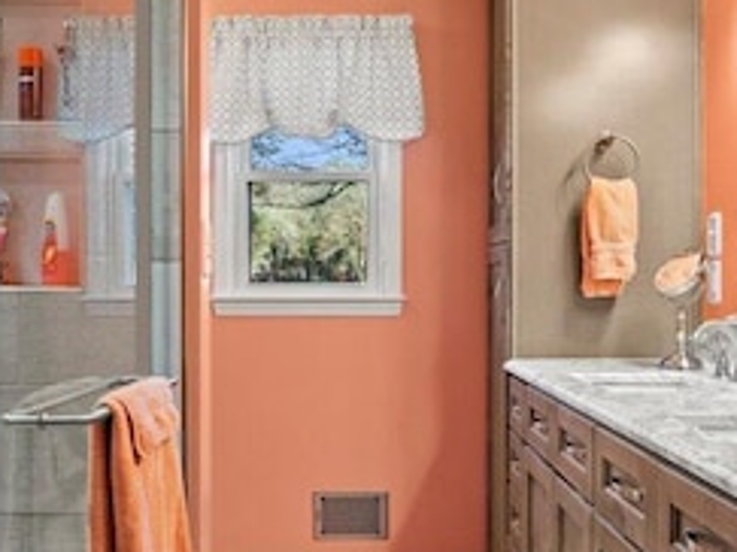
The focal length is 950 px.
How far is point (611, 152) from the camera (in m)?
3.215
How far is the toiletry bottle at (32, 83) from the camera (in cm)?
148.9
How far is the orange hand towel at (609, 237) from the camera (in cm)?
310.5
